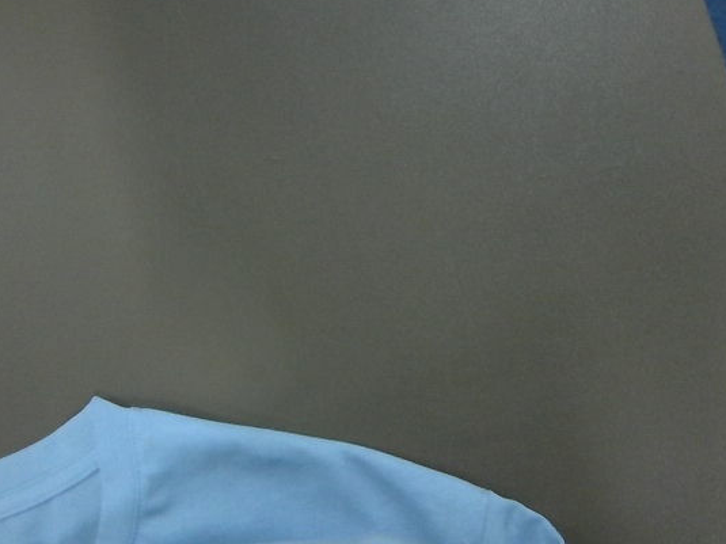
[request] Give me the depth of pixel <448, 198>.
[reply] 24.1 centimetres
[request] Give me the depth of pixel <601, 518>.
[reply] 22.5 centimetres
[request] Give me the depth of pixel <296, 99>.
[reply] 25.5 centimetres
[request] Give me the depth of pixel <246, 388>.
[reply] 25.6 centimetres
[request] Give me the depth of pixel <118, 136>.
[reply] 27.3 centimetres
